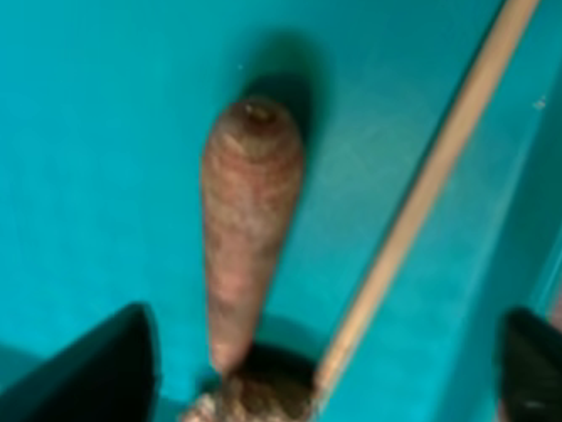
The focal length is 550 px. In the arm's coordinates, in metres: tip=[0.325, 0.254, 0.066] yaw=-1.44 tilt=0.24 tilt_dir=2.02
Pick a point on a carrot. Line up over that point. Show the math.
Carrot: pixel (253, 153)
Spot straight below the gripper: (380, 150)
Offset right in the picture ≈ -0.026 m
Offset up in the picture ≈ 0.010 m
Picture right, in the arm's axes = (cos(yaw), sin(yaw)) = (cos(-1.44), sin(-1.44)) = (0.130, -0.991)
Picture up, in the arm's axes = (-sin(yaw), cos(yaw)) = (0.991, 0.130)
Move = offset right × picture right + offset up × picture up = -0.026 × (0.130, -0.991) + 0.010 × (0.991, 0.130) = (0.007, 0.027) m
New position = tip + move = (0.325, 0.254) + (0.007, 0.027) = (0.332, 0.281) m
Distance to move = √(0.007² + 0.027²) = 0.028 m
Lined up before moving (within 0.02 m)? 0.028 ≥ 0.02, so no
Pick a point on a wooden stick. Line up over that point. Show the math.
Wooden stick: pixel (515, 15)
Spot straight below the gripper: (380, 150)
Offset right in the picture ≈ 0.030 m
Offset up in the picture ≈ 0.040 m
Picture right, in the arm's axes = (cos(yaw), sin(yaw)) = (cos(-1.44), sin(-1.44)) = (0.130, -0.991)
Picture up, in the arm's axes = (-sin(yaw), cos(yaw)) = (0.991, 0.130)
Move = offset right × picture right + offset up × picture up = 0.030 × (0.130, -0.991) + 0.040 × (0.991, 0.130) = (0.044, -0.025) m
New position = tip + move = (0.325, 0.254) + (0.044, -0.025) = (0.369, 0.229) m
Distance to move = √(0.044² + (-0.025)²) = 0.051 m
Lined up before moving (within 0.02 m)? 0.051 ≥ 0.02, so no
